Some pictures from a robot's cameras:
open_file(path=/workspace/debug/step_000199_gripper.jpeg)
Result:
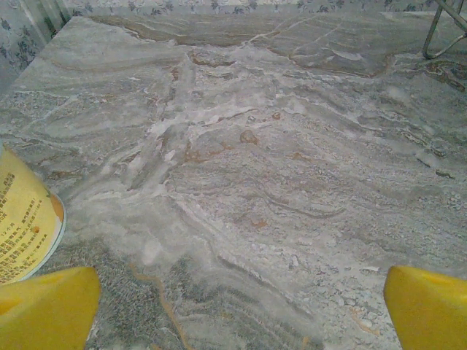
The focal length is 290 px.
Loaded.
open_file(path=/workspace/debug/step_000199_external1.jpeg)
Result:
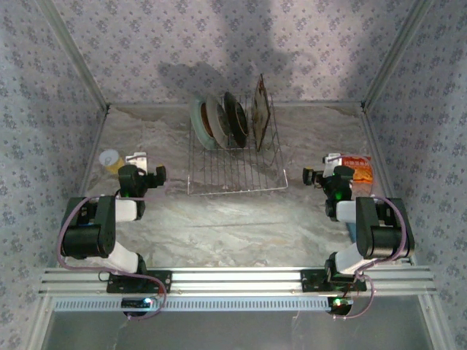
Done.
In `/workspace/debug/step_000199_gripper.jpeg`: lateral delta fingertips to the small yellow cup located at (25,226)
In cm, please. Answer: left: 11.3 centimetres
